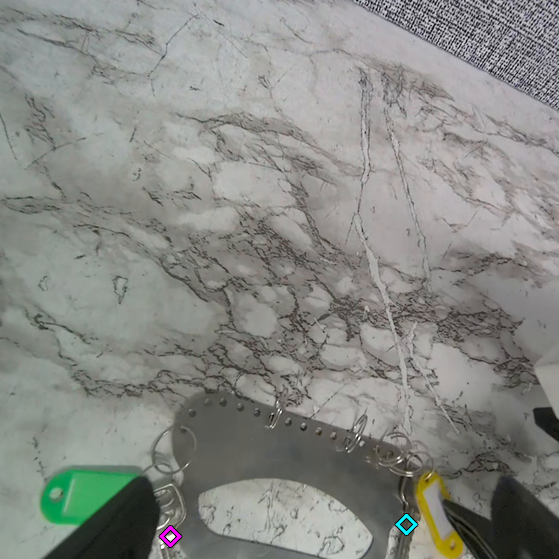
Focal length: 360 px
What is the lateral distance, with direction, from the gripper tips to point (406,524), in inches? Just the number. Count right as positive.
2.2
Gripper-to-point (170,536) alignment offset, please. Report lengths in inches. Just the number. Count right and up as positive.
(-3.0, -3.9)
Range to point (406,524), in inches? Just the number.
8.8
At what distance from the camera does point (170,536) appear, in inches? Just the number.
7.2
